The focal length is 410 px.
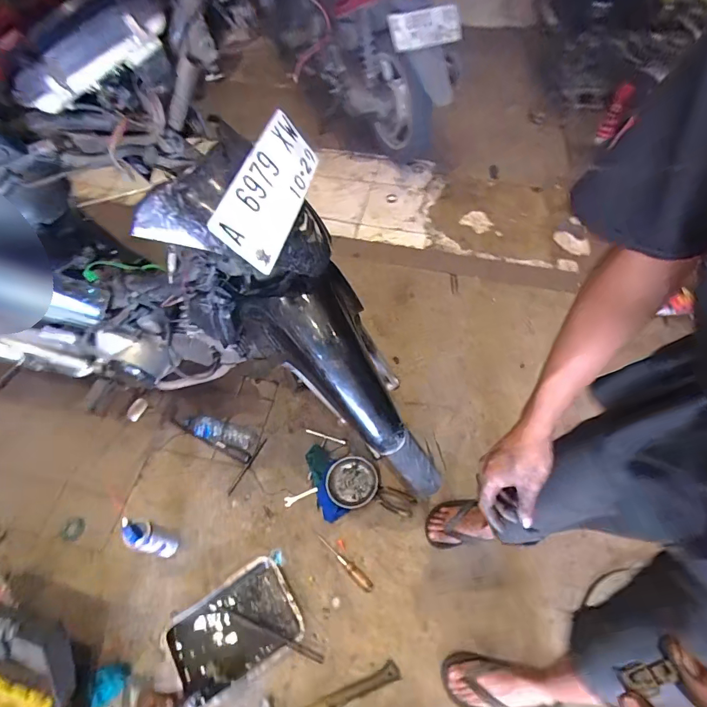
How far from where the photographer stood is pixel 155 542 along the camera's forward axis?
1.035 metres

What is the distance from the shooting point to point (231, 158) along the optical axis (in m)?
0.599

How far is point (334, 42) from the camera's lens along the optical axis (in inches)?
67.94

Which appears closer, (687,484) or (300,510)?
(687,484)

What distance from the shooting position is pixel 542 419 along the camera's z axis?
47.2cm

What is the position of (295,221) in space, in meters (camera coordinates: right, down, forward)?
(-0.089, -0.204, 0.641)

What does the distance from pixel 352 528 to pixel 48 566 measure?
819mm

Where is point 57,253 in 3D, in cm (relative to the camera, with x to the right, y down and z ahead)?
(-67.4, -22.7, 94.2)

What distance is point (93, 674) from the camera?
1016mm

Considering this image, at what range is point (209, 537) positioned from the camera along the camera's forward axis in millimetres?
1176

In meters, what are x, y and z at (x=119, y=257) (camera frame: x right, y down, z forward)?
(-0.608, -0.249, 1.076)

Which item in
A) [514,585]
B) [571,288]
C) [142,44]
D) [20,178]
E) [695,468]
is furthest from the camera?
[571,288]

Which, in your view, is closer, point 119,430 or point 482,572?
point 482,572

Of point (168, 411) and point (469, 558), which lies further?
point (168, 411)

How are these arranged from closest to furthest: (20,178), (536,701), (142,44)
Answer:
(142,44)
(20,178)
(536,701)

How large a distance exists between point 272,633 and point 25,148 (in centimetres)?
108.8

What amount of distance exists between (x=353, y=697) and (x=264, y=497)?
521mm

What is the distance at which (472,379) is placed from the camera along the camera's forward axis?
1415 millimetres

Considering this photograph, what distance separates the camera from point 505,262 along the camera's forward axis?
1709mm

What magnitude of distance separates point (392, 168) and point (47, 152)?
1801 mm

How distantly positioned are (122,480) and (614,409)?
1.398m

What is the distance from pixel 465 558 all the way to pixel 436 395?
48.8cm

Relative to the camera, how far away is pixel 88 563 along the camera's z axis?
111.4 cm
